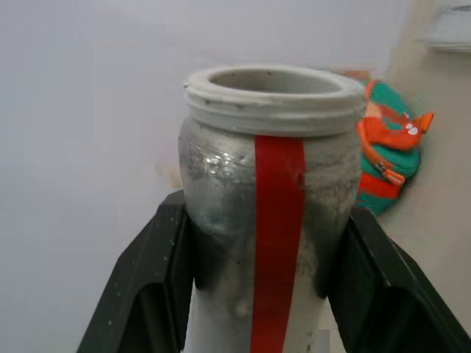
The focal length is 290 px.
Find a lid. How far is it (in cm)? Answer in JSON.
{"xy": [257, 99], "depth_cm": 5.5}
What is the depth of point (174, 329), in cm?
6.4
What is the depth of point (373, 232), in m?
0.07
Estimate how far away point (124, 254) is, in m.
0.06
